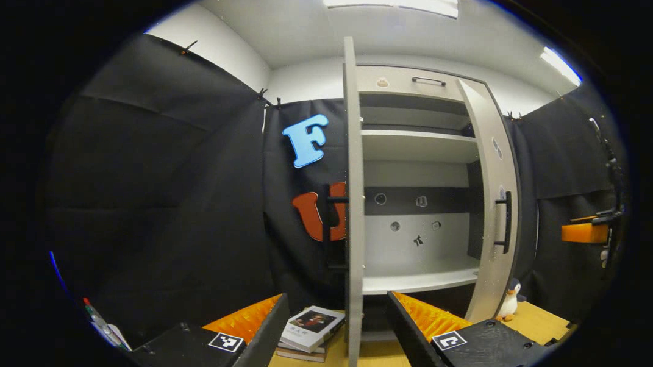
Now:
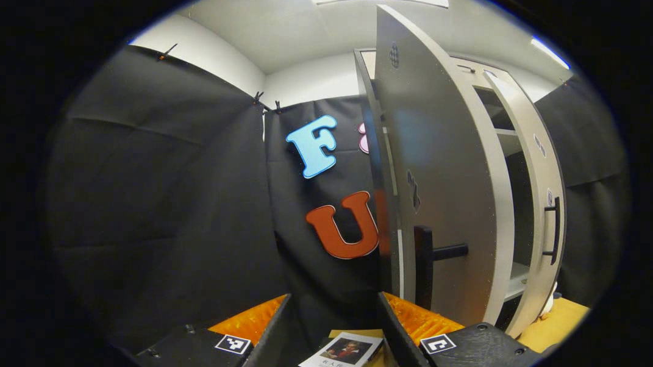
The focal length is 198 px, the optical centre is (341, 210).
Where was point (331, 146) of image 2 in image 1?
[321, 141]
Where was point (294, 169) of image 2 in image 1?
[287, 159]
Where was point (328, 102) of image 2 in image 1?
[324, 102]
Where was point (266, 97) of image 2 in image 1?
[269, 94]
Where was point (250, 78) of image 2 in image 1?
[257, 74]
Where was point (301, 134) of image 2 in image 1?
[296, 129]
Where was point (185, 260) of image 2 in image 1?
[186, 227]
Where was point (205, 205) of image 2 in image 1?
[208, 183]
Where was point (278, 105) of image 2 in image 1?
[279, 102]
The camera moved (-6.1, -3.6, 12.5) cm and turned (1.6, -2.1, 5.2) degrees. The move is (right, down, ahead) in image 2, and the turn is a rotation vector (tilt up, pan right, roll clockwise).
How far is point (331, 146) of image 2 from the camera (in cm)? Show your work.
In image 1: (321, 141)
Lens distortion: too large to triangulate
Depth by eye ≈ 86.7 cm
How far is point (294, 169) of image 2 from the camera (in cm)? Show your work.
In image 1: (287, 159)
Lens distortion: too large to triangulate
Depth by eye ≈ 87.9 cm
